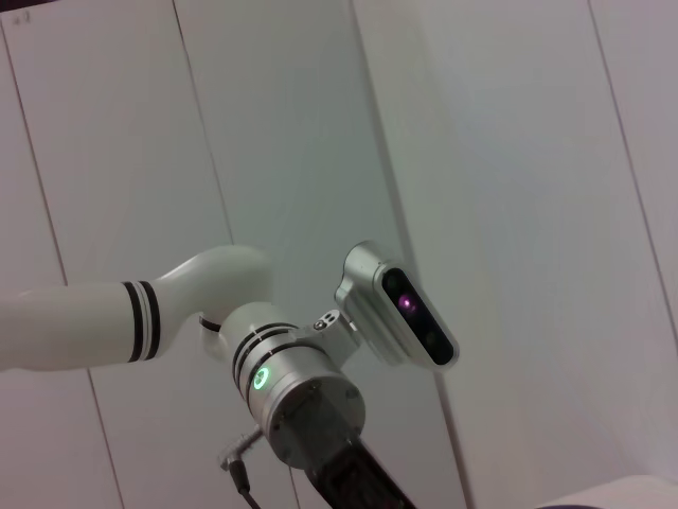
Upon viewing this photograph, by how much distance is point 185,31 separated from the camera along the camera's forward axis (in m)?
1.345

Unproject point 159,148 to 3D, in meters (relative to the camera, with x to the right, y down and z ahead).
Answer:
(-0.395, -0.227, 1.363)

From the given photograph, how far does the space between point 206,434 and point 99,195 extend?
0.562 meters

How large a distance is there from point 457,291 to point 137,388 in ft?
2.467

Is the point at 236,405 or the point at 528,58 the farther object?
the point at 236,405

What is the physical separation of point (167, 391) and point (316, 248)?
1.472ft

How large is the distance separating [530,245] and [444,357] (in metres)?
0.420

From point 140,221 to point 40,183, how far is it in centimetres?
22.0

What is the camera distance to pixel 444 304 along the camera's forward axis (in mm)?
1154

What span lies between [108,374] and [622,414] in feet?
3.547

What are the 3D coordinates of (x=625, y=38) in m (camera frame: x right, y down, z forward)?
(0.229, -0.178, 0.530)

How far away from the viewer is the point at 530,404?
35.00 inches

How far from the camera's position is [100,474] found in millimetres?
1403

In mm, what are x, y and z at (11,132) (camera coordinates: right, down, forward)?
(-701, -260, 1355)

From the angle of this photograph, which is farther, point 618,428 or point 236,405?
point 236,405

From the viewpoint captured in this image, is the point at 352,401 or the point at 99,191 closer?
the point at 352,401

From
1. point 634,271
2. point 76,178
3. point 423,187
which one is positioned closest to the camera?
point 634,271

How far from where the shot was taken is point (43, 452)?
1395mm

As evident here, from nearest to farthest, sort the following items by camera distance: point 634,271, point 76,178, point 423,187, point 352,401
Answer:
point 352,401 → point 634,271 → point 423,187 → point 76,178

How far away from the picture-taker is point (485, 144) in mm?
820

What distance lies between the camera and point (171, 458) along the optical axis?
1407mm

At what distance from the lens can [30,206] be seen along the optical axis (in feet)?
4.472

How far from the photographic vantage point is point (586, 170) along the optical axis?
629 mm
